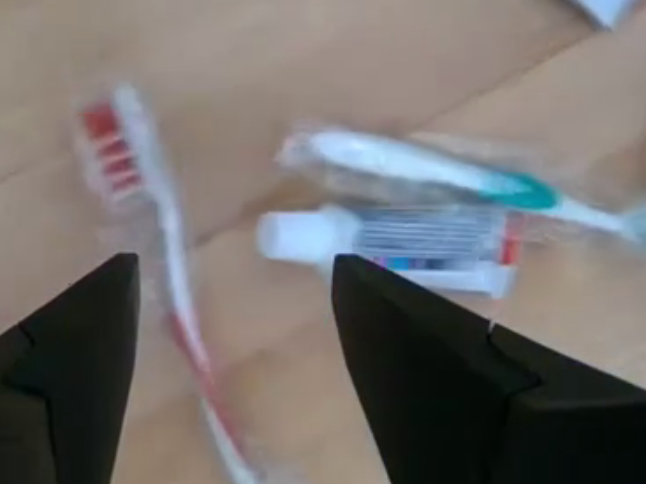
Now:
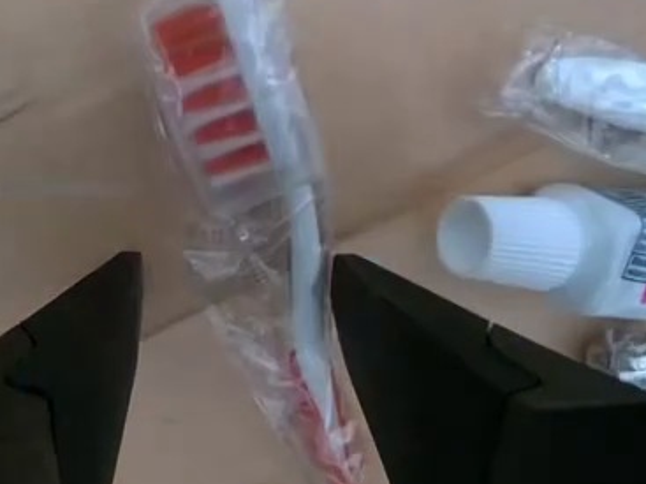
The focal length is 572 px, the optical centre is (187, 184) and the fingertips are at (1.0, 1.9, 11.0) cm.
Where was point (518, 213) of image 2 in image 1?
[293, 221]
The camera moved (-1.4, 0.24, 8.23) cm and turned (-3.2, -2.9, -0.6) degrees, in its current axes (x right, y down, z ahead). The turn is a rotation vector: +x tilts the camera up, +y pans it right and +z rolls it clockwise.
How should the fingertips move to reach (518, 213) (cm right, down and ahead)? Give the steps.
Match in image 1: (293, 221)
Lens distortion: small
With the camera's turn undone = (293, 221) rotated by (3.2, 2.9, 0.6) degrees = (323, 190)
Disparity in x = 323 − 518 = -195 px
Pixels from centre = 323 − 187 = 136 px
Depth = (focal length × move right − pixels from centre × move ahead) ÷ disparity = (572 × (-1.4) − 136 × 8.23) ÷ (-195) = (-800.8 − 1119.28) ÷ (-195) = -1920.08 ÷ (-195) = 9.8 cm
Right of the camera = (x − centre x) × depth ÷ focal length = (518 − 187) × 9.8 ÷ 572 = 5.7 cm
Down from the camera = (y − centre y) × depth ÷ focal length = (213 − 184) × 9.8 ÷ 572 = 0.5 cm
From the fingertips = (right, down, depth) − fingertips = (5.7, 0.5, 9.8) − (1.0, 1.9, 11.0) = (4.7, -1.4, -1.2) cm
If I closed now, would that point be between the fingertips? maybe
